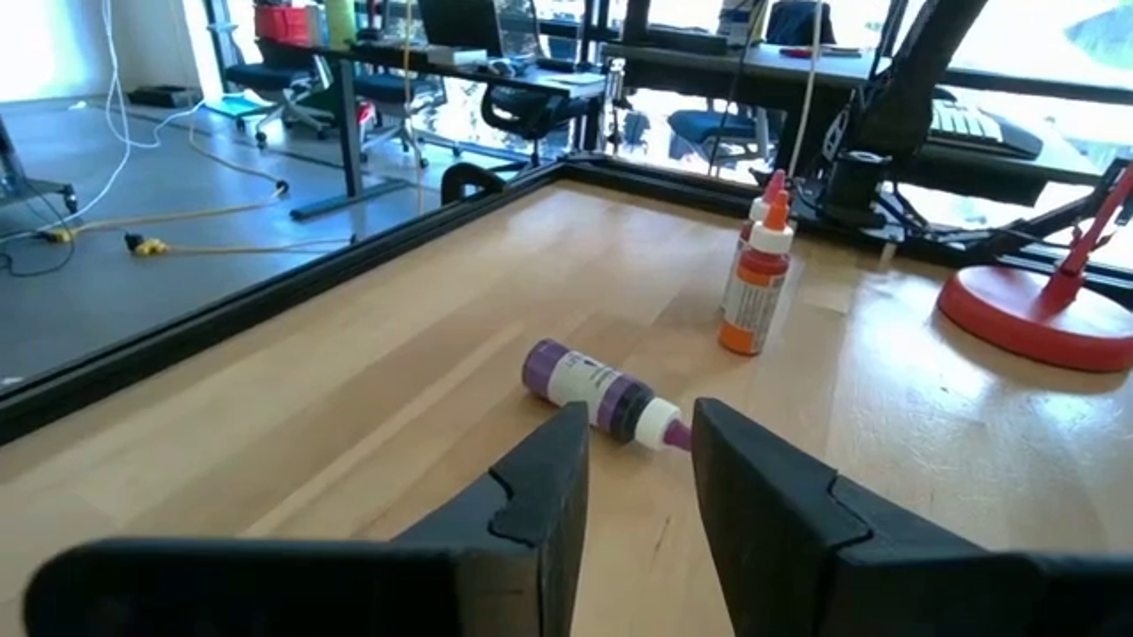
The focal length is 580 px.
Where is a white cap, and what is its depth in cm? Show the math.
Position in the image: (662, 413)
Endpoints: (644, 445), (668, 402)
Apparent size = √((668 - 644)² + (445 - 402)²) = 49 px
True size ≈ 2.7 cm
Distance = focal length · true size / apparent size = 580 · 2.7 / 49 = 32.0 cm
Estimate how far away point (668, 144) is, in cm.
284.3
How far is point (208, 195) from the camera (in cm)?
294.6
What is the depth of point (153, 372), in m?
0.348
